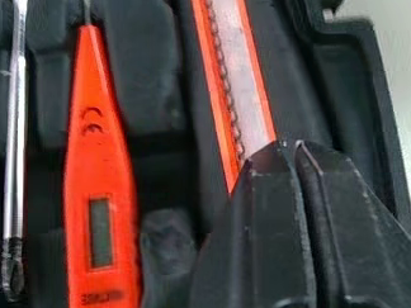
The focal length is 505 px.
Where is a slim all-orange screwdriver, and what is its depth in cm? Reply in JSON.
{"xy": [101, 247], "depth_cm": 12.0}
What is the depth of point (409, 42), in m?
0.162
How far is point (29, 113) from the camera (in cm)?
13.6
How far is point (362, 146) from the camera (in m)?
0.131
